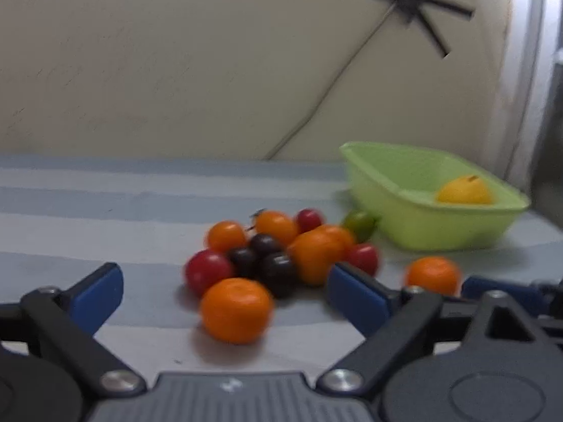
**If this photo were placed immediately to the left of another photo, would the single yellow-orange fruit at column 463, row 190 be closer to the join than to this photo's outer edge?
a. no b. yes**
b

**Which is horizontally closer to the right edge of the image, the orange mandarin at column 235, row 309 or the single yellow-orange fruit at column 463, row 190?
a. the single yellow-orange fruit b. the orange mandarin**
a

**To drag a selection box from the center of the single yellow-orange fruit at column 463, row 190 to the center of the orange mandarin at column 235, row 309 in top-origin pixel coordinates, would the y displacement be negative or positive?
a. negative b. positive**
b

